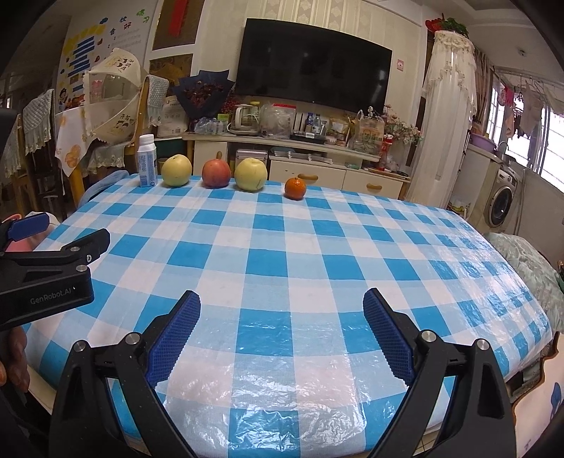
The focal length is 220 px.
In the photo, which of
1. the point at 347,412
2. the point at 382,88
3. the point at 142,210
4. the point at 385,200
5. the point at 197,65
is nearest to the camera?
the point at 347,412

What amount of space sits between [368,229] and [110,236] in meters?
0.493

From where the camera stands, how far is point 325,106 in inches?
59.63

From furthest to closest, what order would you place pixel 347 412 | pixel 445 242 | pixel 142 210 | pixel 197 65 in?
pixel 197 65
pixel 445 242
pixel 142 210
pixel 347 412

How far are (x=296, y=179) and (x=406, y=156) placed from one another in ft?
5.330

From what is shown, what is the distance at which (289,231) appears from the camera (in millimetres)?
379

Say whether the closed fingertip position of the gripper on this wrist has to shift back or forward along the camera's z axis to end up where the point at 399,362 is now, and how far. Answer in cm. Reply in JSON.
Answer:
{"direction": "back", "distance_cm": 6.5}

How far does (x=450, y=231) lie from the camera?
49.4 centimetres

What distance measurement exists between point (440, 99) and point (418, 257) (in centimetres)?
169.5

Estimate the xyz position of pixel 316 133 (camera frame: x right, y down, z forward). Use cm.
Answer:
(25.0, -75.3, 151.5)

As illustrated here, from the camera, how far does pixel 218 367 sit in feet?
0.529

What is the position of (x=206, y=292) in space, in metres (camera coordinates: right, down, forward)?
(-0.090, 0.070, 0.236)

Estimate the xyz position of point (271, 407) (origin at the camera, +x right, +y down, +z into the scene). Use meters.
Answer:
(-0.010, 0.144, 0.137)

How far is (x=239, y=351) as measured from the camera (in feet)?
0.593

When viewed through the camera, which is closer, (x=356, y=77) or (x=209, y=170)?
(x=209, y=170)

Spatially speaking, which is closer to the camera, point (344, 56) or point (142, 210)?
point (142, 210)

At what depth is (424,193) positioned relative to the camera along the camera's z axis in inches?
59.64

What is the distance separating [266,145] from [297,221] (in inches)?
47.80

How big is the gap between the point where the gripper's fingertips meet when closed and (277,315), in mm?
110

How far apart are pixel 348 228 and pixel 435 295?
212mm

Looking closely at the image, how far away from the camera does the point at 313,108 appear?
151.9 centimetres

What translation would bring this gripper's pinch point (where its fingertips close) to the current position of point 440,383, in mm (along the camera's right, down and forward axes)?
(48, 10, -88)

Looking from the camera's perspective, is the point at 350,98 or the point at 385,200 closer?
the point at 385,200

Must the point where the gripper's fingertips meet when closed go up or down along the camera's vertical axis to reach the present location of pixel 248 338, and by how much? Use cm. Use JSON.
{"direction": "down", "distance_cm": 6.8}

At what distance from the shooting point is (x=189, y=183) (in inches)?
20.41

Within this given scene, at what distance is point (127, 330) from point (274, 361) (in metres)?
0.156

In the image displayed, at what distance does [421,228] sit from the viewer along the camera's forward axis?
1.561ft
